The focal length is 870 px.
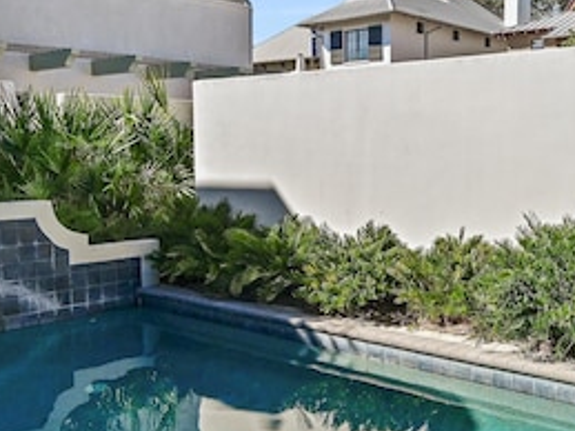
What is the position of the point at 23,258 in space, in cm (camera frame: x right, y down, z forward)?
(-306, 54, 1059)

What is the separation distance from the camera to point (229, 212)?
12.1 metres

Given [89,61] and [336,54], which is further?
[336,54]

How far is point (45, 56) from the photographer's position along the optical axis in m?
18.7

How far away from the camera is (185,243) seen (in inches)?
458

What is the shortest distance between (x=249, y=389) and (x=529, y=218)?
11.6 ft

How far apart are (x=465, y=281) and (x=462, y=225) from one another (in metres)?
1.33

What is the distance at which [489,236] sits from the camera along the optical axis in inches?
387

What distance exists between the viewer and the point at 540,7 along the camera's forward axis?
4906cm

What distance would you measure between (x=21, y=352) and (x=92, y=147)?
3.96 metres

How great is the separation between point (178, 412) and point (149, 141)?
7.26 m

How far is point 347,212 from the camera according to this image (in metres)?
11.4

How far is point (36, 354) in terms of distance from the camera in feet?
31.6

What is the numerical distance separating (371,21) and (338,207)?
67.1 ft

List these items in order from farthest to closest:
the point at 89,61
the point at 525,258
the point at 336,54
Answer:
the point at 336,54
the point at 89,61
the point at 525,258

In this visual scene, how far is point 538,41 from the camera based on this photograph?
107ft

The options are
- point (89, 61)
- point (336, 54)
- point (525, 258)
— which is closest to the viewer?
point (525, 258)

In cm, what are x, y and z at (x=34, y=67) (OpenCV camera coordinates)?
(-514, -297, 1908)

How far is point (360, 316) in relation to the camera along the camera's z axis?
961cm

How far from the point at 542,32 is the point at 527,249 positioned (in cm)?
2651

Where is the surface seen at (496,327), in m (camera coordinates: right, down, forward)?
(1.96, 1.05, 7.90)

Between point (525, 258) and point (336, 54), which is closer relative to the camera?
point (525, 258)
